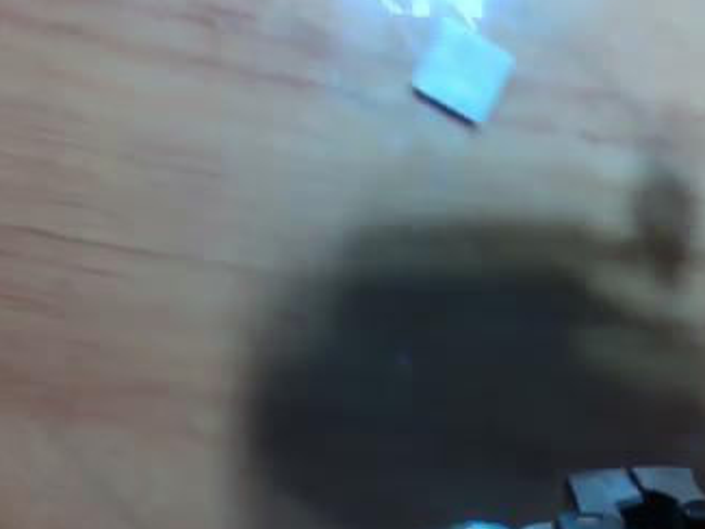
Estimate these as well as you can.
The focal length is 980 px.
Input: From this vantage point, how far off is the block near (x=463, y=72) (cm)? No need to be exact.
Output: 39 cm
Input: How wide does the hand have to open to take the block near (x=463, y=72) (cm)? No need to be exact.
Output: 3 cm
